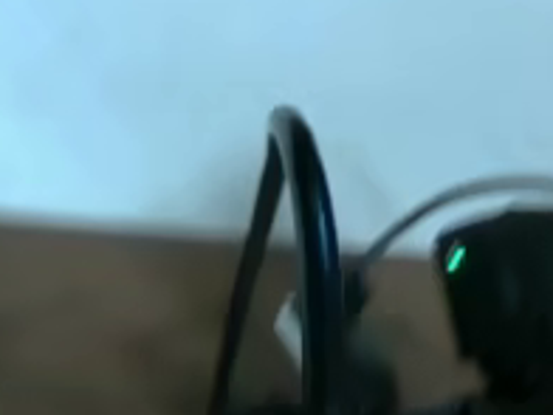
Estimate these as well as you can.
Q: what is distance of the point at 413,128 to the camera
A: It's about 69.4 centimetres away.
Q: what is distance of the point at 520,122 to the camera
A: It's about 72.1 centimetres away.
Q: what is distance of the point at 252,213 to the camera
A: It's about 72.2 centimetres away.
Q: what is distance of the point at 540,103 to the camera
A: It's about 70.7 centimetres away.
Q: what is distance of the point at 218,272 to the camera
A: It's about 70.8 centimetres away.
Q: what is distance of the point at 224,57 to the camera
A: It's about 59.1 centimetres away.
